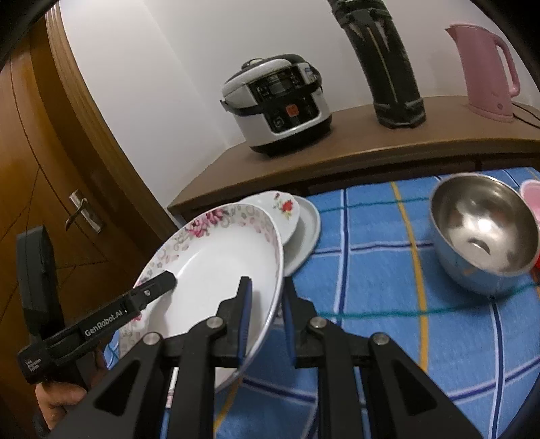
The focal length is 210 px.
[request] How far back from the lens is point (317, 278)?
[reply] ~209 mm.
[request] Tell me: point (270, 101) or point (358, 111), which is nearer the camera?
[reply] Point (270, 101).
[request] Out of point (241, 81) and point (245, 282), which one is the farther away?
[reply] Point (241, 81).
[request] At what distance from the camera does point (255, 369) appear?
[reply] ~159 mm.
